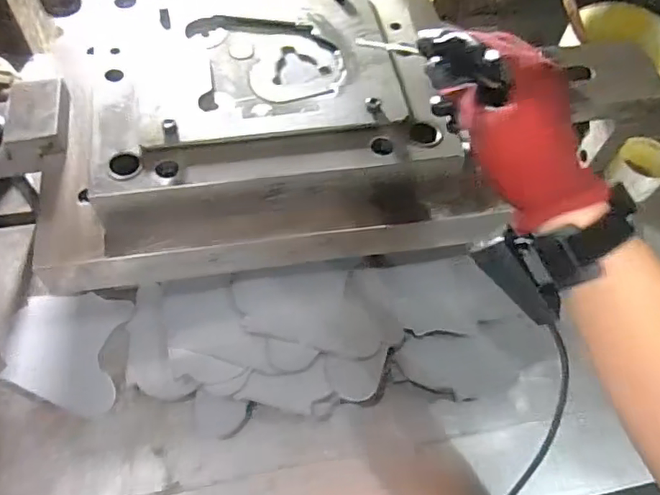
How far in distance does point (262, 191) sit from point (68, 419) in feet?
1.00

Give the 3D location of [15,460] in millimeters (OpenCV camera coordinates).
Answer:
(-304, 205, 502)

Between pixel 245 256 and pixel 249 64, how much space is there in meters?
0.19

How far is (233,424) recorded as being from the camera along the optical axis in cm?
52.5

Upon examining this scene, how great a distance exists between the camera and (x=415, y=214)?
0.51 metres

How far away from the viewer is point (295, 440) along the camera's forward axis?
52.8 cm

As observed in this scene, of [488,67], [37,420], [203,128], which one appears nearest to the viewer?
[488,67]

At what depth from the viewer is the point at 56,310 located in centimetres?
59.0

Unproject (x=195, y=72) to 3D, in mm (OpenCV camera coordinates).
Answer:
(-128, -165, 515)

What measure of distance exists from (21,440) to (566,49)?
0.78 m

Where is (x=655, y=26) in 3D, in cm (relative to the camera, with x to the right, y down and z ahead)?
(41.9, -28.7, 74.9)

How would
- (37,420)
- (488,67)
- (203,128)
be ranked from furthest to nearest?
(37,420) → (203,128) → (488,67)

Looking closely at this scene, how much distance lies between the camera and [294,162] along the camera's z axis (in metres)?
0.48

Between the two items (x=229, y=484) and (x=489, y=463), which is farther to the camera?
(x=489, y=463)

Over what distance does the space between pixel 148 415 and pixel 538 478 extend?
392mm

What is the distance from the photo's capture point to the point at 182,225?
48.0cm

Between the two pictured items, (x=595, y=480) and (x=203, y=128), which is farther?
(x=595, y=480)

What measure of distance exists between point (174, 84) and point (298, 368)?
0.29 meters

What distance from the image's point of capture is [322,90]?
51.5cm

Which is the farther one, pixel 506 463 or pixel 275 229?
pixel 506 463

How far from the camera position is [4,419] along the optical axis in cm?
51.9

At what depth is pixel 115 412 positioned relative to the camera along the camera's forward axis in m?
0.54

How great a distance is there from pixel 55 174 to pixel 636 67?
2.145 ft
